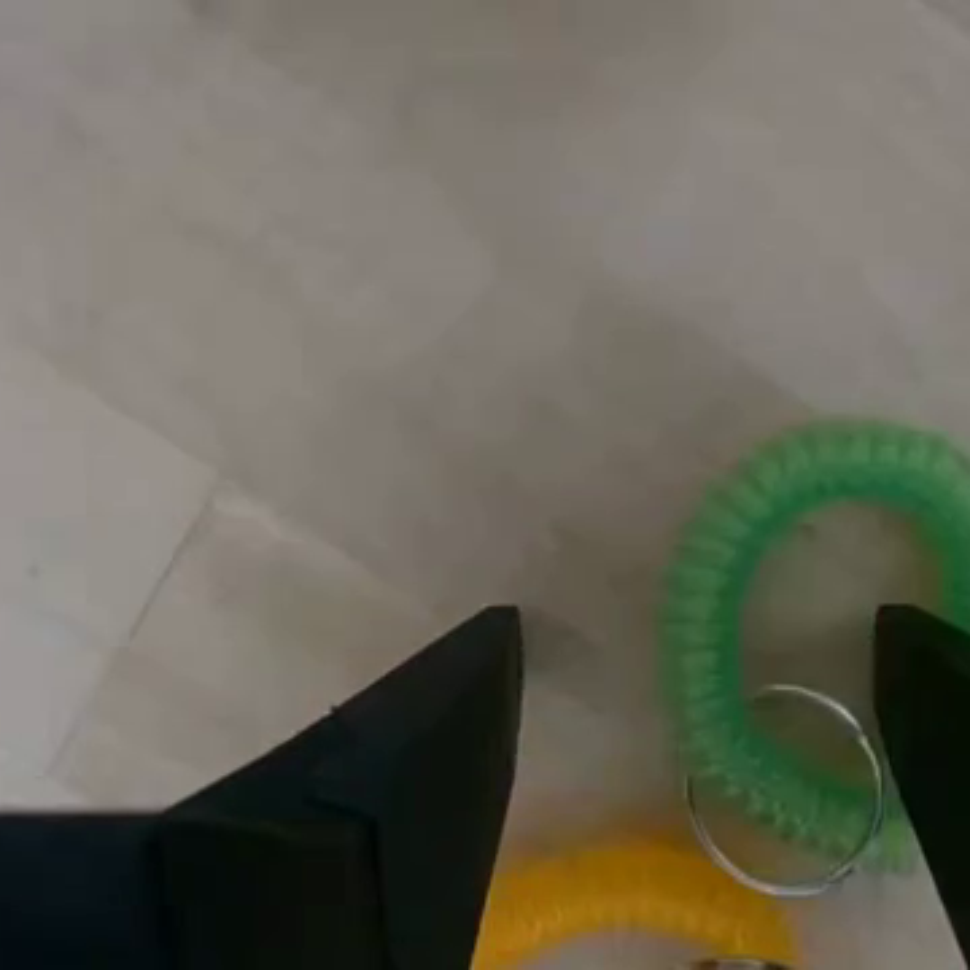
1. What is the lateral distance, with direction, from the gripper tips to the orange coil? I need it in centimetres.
0.7 to the left
